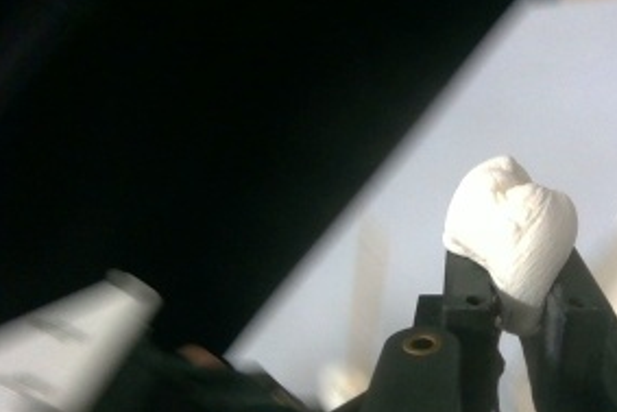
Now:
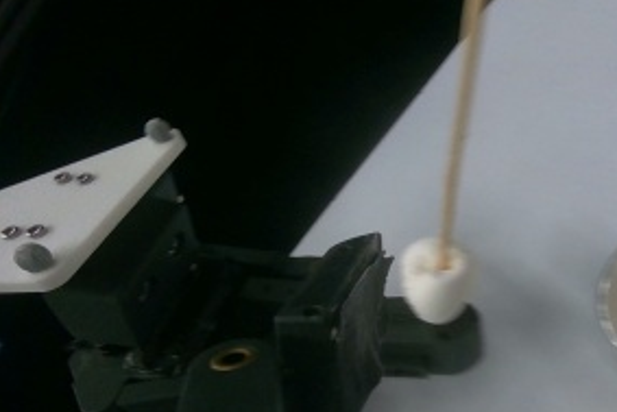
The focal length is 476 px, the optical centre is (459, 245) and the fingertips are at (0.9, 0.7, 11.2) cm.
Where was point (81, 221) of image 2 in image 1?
[81, 377]
